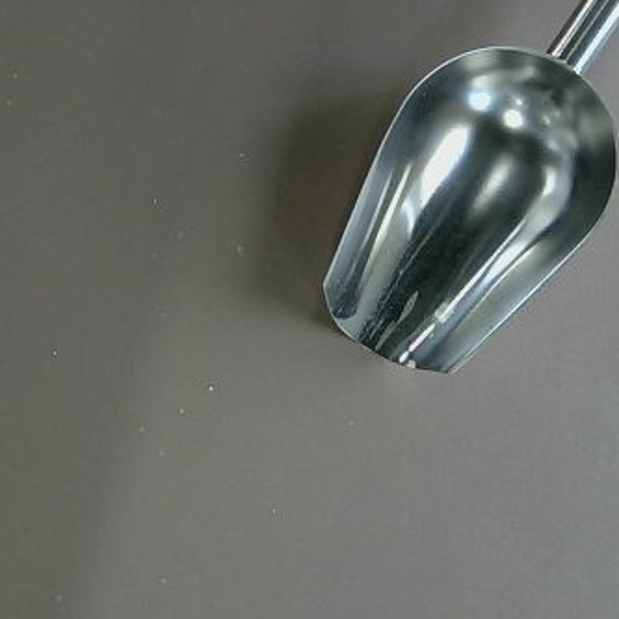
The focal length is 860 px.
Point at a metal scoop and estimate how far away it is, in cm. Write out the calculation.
Position in the image: (487, 184)
Opposite edges: (441, 66), (614, 152)
Size in the image = sqrt((614 - 441)**2 + (152 - 66)**2) = 193 px
Actual size ~ 8.0 cm
Depth = focal length * actual size / size in the image = 860 * 8.0 / 193 = 35.6 cm
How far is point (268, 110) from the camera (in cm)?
38.9
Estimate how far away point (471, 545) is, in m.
0.389
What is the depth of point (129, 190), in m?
0.383
